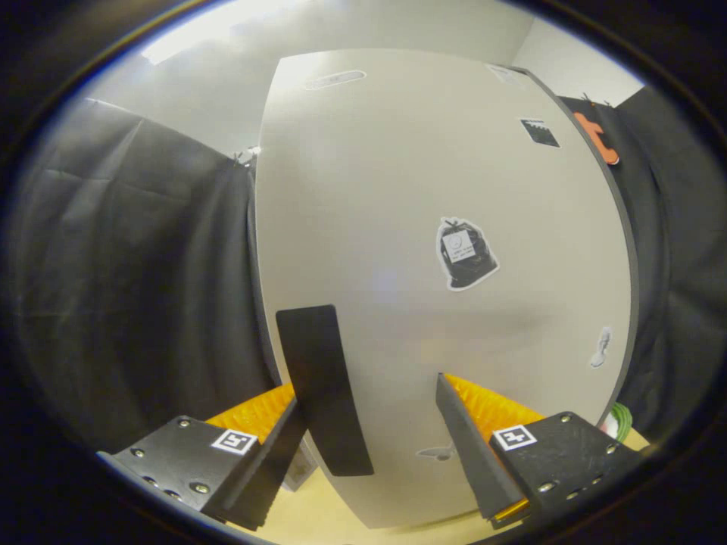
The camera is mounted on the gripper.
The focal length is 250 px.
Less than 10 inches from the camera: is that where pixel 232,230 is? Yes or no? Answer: no
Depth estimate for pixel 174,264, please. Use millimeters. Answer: It's 567 millimeters away.
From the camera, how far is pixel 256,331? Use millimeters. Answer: I'd estimate 765 millimeters.
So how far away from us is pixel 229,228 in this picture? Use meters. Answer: 0.755 meters.
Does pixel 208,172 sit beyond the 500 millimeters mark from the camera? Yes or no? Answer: yes
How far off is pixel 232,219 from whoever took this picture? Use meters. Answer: Close to 0.766 meters.
